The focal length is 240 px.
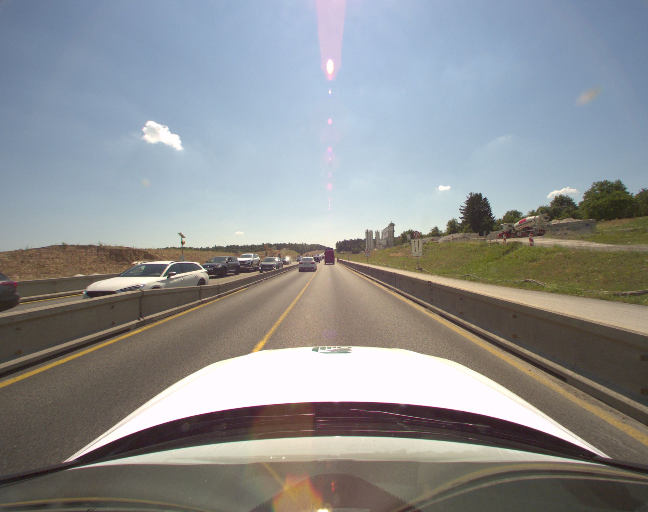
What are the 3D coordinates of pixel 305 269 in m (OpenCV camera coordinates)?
(-2.34, 1.55, 24.87)

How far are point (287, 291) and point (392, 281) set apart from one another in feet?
15.6

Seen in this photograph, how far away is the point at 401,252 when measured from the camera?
2051 inches

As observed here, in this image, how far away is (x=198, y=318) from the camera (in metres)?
6.25

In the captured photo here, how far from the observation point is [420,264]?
3275 cm

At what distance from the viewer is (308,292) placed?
10242mm

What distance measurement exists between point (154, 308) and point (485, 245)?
96.0 feet

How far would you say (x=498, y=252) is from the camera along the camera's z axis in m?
22.5

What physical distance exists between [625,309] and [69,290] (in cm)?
2006

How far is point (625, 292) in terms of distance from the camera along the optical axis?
330 inches

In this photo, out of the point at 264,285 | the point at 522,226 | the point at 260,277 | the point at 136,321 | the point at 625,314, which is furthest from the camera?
the point at 522,226

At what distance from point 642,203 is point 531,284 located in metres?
92.2

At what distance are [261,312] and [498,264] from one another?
69.2 feet

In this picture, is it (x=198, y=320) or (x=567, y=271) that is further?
(x=567, y=271)

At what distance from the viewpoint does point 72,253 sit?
46.6 m

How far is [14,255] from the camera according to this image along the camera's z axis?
40734mm

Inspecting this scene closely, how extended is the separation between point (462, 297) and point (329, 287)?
24.2 feet

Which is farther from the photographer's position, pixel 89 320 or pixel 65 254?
pixel 65 254

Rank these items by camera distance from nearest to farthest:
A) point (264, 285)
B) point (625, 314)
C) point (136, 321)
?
point (136, 321)
point (625, 314)
point (264, 285)

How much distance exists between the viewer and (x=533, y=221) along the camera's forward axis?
43.9 m

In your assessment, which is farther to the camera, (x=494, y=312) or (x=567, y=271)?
(x=567, y=271)

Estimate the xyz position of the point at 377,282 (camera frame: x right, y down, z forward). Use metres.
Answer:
(2.79, 1.58, 13.77)

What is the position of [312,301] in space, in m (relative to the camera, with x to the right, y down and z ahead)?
(-0.56, 1.59, 8.23)
